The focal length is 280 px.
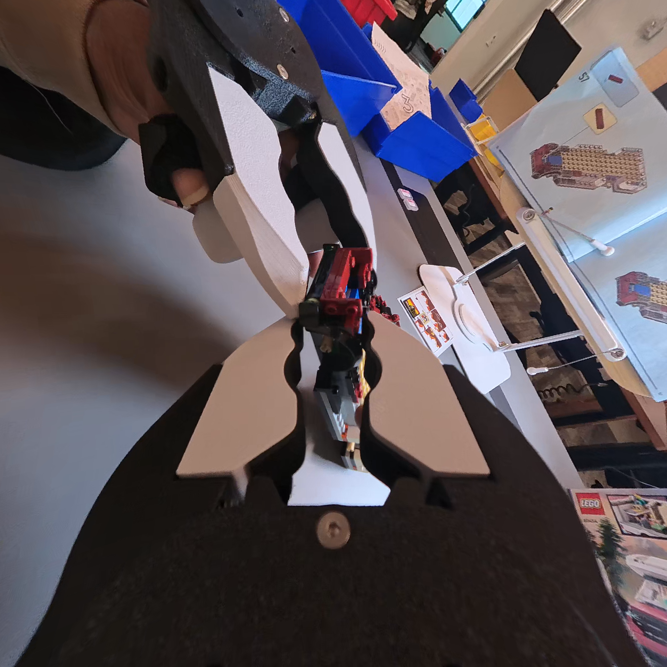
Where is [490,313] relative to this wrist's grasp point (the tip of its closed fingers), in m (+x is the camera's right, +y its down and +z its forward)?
(0.324, -0.034, 0.434)

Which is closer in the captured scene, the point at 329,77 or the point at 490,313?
the point at 329,77

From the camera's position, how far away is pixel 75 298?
0.17m

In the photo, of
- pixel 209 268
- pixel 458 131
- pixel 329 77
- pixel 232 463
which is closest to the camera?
pixel 232 463

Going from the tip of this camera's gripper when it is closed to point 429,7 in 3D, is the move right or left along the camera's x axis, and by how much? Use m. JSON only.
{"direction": "right", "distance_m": 0.926}

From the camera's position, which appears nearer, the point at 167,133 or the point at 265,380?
the point at 265,380

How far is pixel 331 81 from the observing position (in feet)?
1.00

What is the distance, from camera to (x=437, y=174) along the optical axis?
0.68m

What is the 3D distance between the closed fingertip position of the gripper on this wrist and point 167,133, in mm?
101

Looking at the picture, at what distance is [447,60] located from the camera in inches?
152.76

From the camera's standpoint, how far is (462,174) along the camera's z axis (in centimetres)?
168.6

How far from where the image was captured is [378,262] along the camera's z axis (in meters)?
0.40

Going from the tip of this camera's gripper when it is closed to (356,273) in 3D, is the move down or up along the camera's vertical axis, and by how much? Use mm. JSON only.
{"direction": "up", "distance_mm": 19}

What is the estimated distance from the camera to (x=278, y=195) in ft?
0.36

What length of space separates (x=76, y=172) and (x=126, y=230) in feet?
0.17

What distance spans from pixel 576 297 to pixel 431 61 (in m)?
5.95

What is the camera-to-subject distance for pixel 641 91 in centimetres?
28.2

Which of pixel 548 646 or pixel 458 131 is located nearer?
pixel 548 646

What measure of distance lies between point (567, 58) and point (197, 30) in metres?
2.06

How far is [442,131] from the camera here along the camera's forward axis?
532mm

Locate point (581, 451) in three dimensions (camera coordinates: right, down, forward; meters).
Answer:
(1.414, 0.673, 1.597)

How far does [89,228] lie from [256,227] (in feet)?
0.55

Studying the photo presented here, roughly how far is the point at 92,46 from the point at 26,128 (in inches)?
3.64

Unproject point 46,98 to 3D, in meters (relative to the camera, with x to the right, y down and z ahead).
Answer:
(-0.196, -0.160, 0.191)

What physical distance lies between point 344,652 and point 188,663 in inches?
0.80

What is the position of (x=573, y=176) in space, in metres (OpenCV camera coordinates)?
(0.271, -0.177, 0.316)

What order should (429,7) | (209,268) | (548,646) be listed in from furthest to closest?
(429,7)
(209,268)
(548,646)
